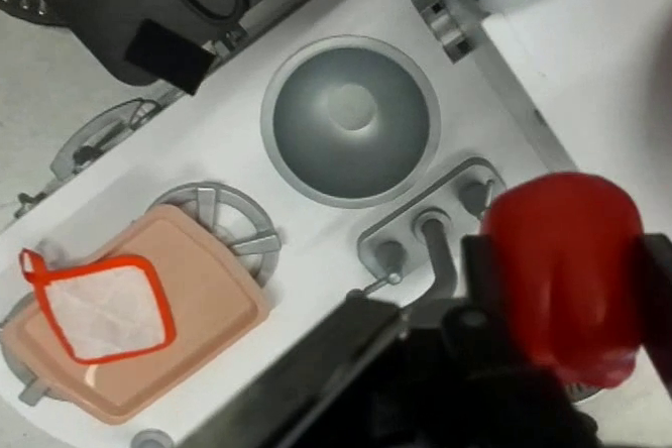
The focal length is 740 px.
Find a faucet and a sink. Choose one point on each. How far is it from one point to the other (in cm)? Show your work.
Faucet: pixel (436, 249), depth ≈ 66.0 cm
Sink: pixel (351, 123), depth ≈ 69.4 cm
Difference across the image ≈ 14.1 cm
Depth difference = 69.4 − 66.0 = 3.4 cm
Total distance = √(difference across the image² + depth difference²) = √(14.1² + 3.4²) = 14.5 cm
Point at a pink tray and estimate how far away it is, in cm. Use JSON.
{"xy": [201, 280], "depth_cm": 69.9}
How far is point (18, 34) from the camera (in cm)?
105.6
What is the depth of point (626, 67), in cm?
29.3
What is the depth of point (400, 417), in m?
0.12
